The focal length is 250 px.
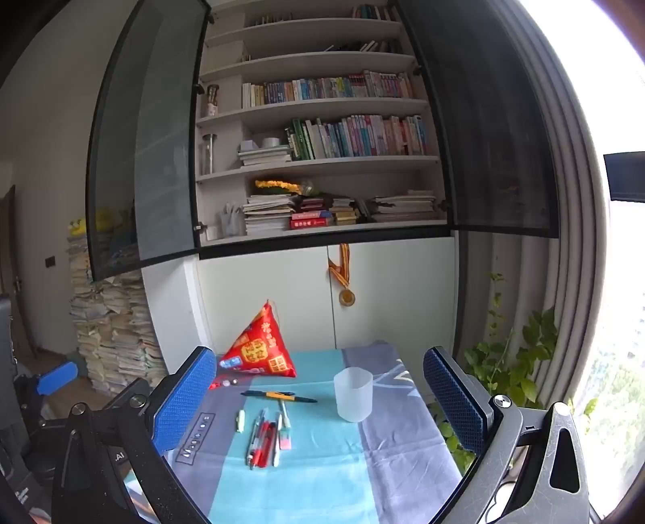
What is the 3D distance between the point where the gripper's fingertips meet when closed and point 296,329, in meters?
0.859

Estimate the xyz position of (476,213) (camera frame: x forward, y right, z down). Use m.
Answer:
(0.766, 0.578, -0.231)

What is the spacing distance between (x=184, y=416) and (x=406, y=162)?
108.8cm

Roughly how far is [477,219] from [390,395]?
2.266 ft

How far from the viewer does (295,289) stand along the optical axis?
93.3cm

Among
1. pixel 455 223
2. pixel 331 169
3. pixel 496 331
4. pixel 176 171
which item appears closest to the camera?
pixel 496 331

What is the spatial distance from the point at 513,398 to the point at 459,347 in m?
0.552

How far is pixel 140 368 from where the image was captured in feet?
3.401

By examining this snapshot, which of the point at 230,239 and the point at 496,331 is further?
the point at 230,239

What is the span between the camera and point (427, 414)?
423mm

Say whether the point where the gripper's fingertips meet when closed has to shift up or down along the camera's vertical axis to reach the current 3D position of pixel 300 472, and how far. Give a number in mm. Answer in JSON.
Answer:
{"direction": "down", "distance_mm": 295}

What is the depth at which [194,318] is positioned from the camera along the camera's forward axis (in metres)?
0.885

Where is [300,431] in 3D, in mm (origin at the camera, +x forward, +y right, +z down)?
(426, -39, 312)

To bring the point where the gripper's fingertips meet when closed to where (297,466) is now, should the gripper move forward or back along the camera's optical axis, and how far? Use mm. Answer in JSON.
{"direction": "forward", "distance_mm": 207}

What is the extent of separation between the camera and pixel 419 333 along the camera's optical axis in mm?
980

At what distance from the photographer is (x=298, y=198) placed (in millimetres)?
1022

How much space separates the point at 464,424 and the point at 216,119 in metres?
1.156

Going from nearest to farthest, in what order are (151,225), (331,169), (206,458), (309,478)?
1. (309,478)
2. (206,458)
3. (151,225)
4. (331,169)

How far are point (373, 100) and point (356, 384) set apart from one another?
3.377ft

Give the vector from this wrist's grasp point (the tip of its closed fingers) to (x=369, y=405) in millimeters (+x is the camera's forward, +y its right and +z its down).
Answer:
(316, 97, 224)

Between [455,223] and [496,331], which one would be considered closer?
[496,331]

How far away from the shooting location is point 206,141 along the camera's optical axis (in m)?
0.864

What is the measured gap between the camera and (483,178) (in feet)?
2.267

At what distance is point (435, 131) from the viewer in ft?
2.729

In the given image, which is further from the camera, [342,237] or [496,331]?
[342,237]

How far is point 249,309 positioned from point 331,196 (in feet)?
2.013

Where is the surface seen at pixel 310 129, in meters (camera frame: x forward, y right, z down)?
(0.958, -0.043, -0.642)
